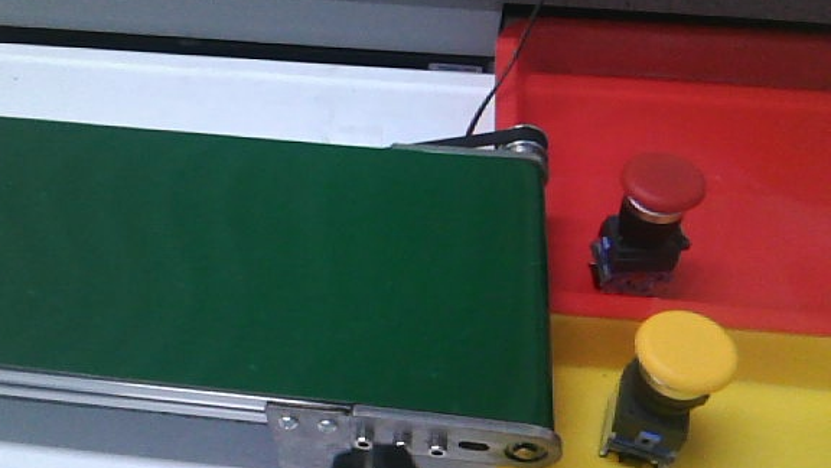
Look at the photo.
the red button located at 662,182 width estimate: 3.6 cm
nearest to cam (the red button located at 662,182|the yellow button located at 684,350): The yellow button
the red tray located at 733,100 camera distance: 48.8 cm
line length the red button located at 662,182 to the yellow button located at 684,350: 9.4 cm
